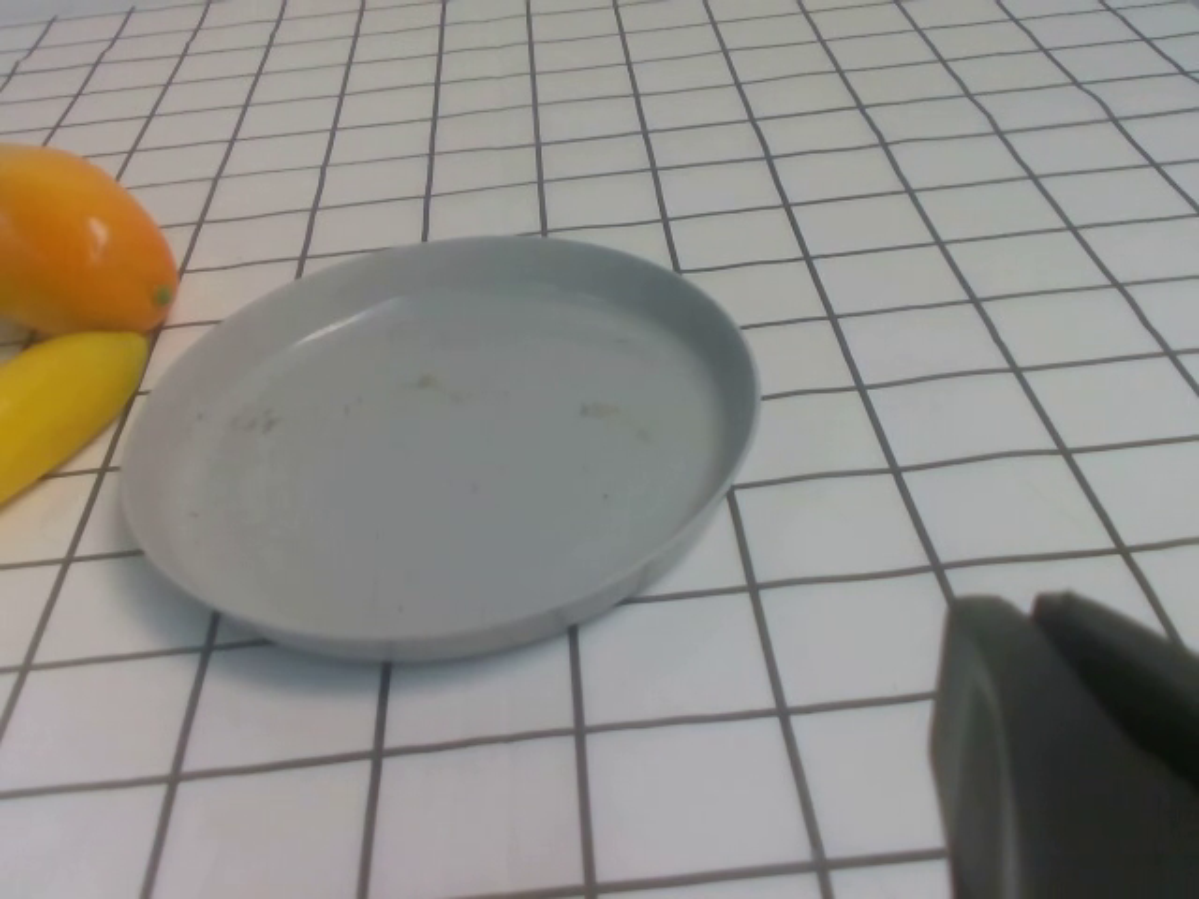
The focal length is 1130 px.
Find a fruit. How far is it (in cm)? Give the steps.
Pixel: (85, 253)
Endpoints: (88, 163), (88, 328)
Apparent size = 328 - 163 = 165 px
Real size ≈ 5.7 cm
Depth = focal length · real size / apparent size = 1130 · 5.7 / 165 = 39.0 cm
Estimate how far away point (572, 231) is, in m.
0.451
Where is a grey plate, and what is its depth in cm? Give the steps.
Pixel: (443, 448)
Endpoints: (122, 501), (757, 400)
Apparent size = √((757 - 122)² + (501 - 400)²) = 643 px
Real size ≈ 18.9 cm
Depth = focal length · real size / apparent size = 1130 · 18.9 / 643 = 33.2 cm
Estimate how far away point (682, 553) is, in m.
0.316
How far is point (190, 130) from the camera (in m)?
0.546
